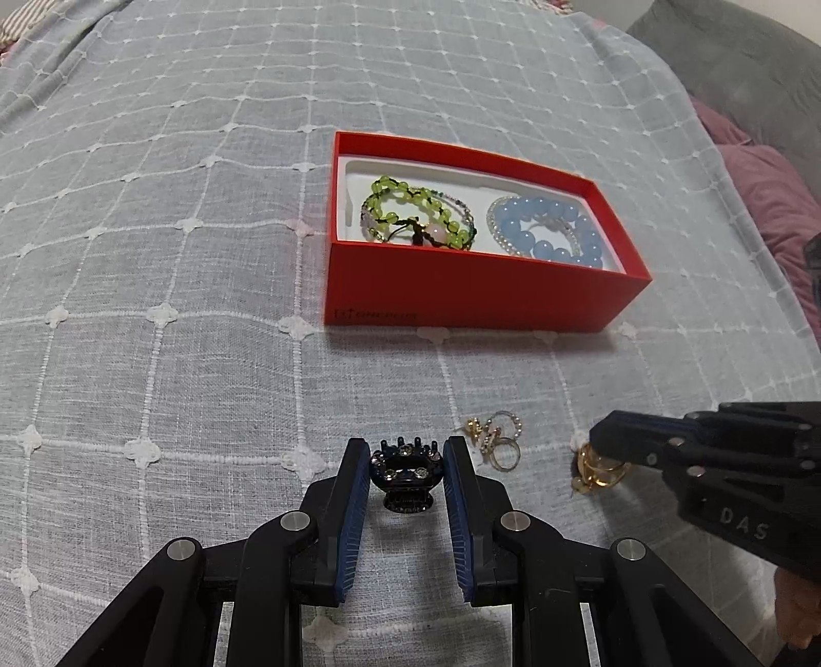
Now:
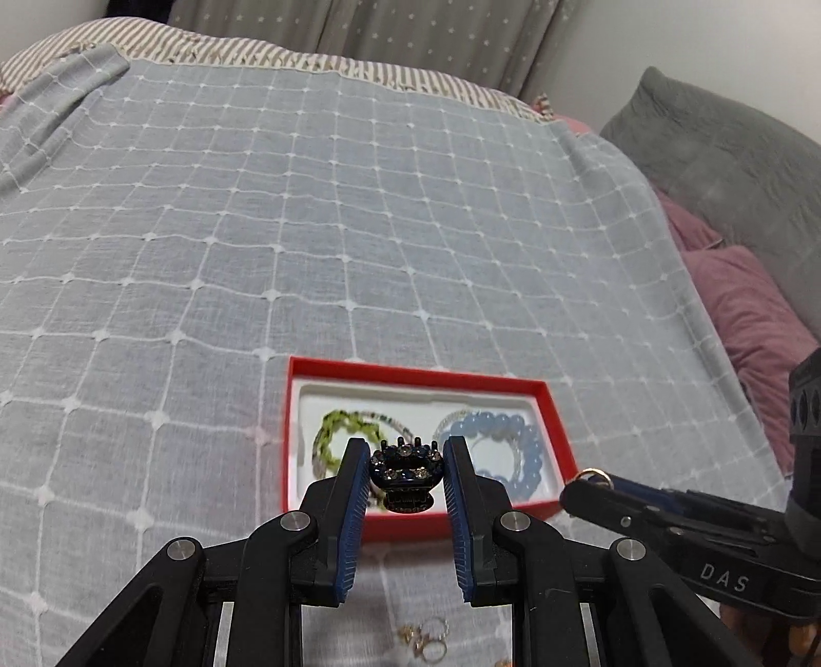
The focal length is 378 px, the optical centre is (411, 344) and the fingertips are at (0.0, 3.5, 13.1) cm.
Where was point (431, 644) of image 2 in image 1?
[502, 445]
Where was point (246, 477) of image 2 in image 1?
[285, 263]
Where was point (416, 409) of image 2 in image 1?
[467, 189]
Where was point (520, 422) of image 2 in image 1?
[574, 211]
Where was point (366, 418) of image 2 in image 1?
[416, 189]
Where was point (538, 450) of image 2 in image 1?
[596, 239]
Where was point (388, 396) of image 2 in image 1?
[437, 176]
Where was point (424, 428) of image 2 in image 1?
[475, 205]
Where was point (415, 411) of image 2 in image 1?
[466, 190]
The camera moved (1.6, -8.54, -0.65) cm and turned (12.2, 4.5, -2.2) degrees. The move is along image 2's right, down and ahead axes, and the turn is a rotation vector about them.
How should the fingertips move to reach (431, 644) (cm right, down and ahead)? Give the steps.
In image 1: (502, 445)
Lens distortion: too large to triangulate
Estimated depth: about 16.4 cm
Right of the camera: about 1.1 cm
Down from the camera: about 17.1 cm
Offset = (right, down, depth) - fingertips = (1.1, 17.1, 16.4) - (0.0, 3.5, 13.1) = (1.1, 13.6, 3.3) cm
Between the fingers? no
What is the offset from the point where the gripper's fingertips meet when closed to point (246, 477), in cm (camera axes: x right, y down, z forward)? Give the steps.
In image 1: (285, 263)
Lens distortion: too large to triangulate
Estimated depth: about 20.2 cm
Right of the camera: about -10.0 cm
Down from the camera: about 8.1 cm
Offset = (right, down, depth) - fingertips = (-10.0, 8.1, 20.2) - (0.0, 3.5, 13.1) = (-10.0, 4.6, 7.1) cm
Between the fingers? no
